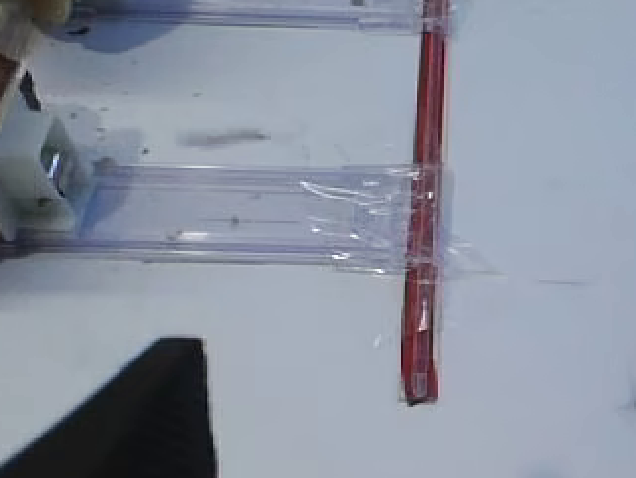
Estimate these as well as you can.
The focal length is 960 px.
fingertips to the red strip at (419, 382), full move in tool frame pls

left: 0.8 cm, then down: 10.5 cm, then forward: 15.4 cm

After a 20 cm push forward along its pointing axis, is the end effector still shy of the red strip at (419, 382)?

no

